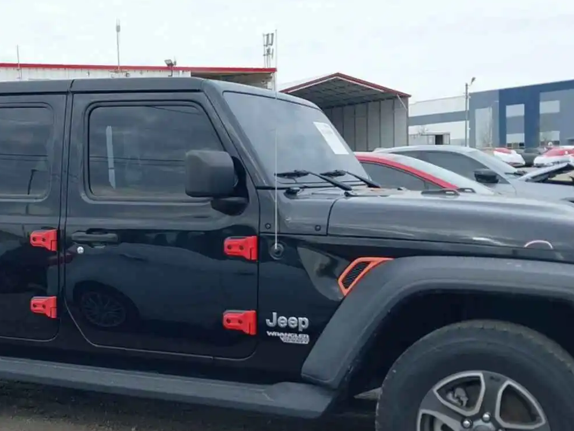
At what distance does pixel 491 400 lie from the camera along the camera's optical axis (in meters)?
3.71

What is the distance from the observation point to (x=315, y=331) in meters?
4.06

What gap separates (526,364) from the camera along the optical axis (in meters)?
3.64

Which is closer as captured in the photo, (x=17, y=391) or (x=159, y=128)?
(x=159, y=128)

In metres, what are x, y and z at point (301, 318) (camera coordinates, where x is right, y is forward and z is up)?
(0.07, 4.08, -0.47)

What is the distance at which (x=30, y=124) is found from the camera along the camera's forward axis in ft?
15.5

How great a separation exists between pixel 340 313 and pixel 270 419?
1.49 m

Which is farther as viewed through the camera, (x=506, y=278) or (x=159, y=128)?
(x=159, y=128)

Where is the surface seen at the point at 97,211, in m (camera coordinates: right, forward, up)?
(-0.96, 4.48, 0.02)

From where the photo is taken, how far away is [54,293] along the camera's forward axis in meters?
4.53

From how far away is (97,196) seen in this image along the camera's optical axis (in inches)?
178

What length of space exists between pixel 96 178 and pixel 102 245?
36cm

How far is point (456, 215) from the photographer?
3908 millimetres

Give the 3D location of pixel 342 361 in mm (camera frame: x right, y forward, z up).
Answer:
(239, 3941, -636)

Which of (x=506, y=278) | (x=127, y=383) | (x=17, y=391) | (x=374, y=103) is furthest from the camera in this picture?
(x=374, y=103)

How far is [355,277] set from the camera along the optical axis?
4.00m

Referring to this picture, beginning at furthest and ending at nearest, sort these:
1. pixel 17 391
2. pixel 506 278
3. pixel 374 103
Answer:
pixel 374 103, pixel 17 391, pixel 506 278

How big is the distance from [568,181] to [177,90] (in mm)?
9142

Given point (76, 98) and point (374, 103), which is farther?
point (374, 103)

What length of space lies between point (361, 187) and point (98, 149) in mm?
1399

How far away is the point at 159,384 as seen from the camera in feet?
14.2

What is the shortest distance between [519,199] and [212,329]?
156 centimetres

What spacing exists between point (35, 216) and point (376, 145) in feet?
55.2
